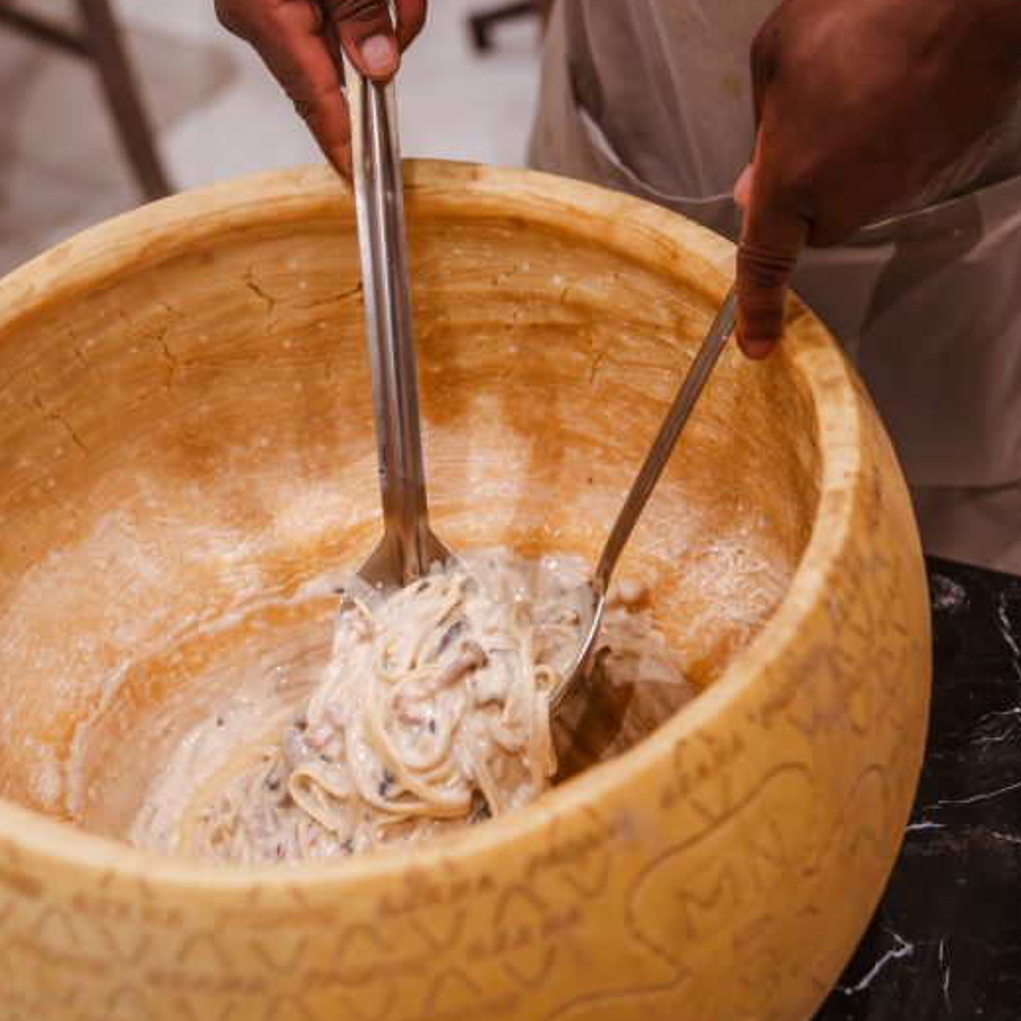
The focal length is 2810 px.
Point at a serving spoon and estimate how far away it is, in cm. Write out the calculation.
Position in the image: (644, 488)
Opposite edges: (551, 709), (732, 286)
Size in the image = sqrt((732 - 551)**2 + (709 - 286)**2) = 460 px
Real size ~ 19.4 cm
Depth = focal length * real size / size in the image = 2810 * 19.4 / 460 = 118.5 cm
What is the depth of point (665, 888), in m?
0.961
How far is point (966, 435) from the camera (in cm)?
142.0
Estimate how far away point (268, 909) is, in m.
0.942
